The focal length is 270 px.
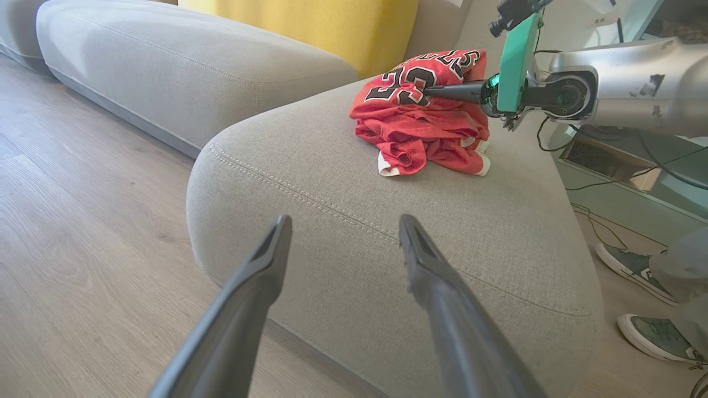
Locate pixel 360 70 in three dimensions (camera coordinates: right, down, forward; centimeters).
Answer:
(3.0, -44.6, 100.3)

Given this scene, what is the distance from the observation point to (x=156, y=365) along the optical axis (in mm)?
411

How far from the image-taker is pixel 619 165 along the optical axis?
3.671ft

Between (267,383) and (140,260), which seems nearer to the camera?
(267,383)

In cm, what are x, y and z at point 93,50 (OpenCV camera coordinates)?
(-77.7, -42.6, 77.6)

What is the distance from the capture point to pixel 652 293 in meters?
0.807

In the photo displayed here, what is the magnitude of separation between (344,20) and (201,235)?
892mm

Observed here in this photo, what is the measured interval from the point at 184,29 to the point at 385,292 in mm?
893

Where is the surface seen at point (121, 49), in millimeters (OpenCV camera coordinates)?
(-639, -394, 724)

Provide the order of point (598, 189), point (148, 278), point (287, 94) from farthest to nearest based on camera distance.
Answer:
point (598, 189) > point (287, 94) > point (148, 278)

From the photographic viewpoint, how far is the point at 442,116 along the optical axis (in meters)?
0.345

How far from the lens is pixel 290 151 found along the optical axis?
1.131ft

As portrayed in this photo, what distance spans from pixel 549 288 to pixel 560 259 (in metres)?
0.042

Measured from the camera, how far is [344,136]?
1.246 ft

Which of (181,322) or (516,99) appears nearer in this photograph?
(516,99)

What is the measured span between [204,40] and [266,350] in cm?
75.9

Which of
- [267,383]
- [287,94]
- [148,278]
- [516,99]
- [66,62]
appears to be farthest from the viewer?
[66,62]

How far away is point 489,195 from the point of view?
32.8cm

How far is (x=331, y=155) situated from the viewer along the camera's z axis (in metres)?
0.344

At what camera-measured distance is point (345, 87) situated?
0.603m

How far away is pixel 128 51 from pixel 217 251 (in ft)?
2.327

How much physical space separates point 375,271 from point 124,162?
866 mm
